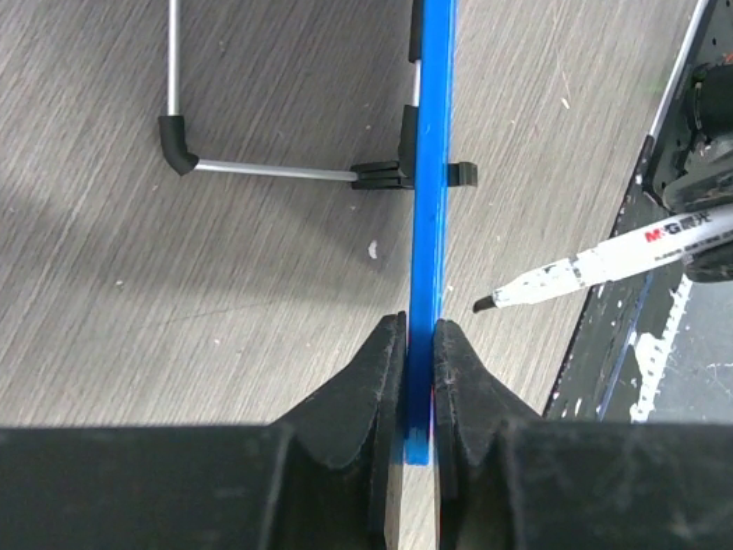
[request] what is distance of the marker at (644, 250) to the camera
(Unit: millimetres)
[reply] approximately 135mm
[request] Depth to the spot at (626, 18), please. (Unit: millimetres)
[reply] approximately 434mm
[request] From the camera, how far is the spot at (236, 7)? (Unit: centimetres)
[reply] approximately 28.6cm
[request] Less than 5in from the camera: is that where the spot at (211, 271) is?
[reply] no
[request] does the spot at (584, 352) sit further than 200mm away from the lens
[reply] yes
